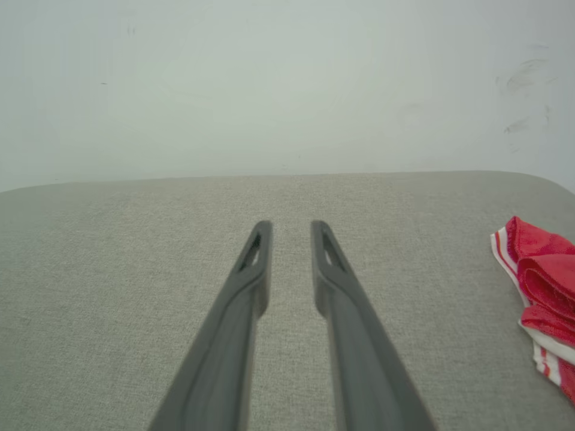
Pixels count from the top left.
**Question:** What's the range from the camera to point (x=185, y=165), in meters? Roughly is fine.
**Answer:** 0.72 m

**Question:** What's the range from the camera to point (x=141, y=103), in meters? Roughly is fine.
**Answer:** 0.65 m

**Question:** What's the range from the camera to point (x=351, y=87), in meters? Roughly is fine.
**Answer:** 0.57 m

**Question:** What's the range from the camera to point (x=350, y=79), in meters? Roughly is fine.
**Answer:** 0.56 m

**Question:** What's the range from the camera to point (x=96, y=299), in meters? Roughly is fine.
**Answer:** 0.30 m

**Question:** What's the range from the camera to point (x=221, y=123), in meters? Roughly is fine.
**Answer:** 0.65 m

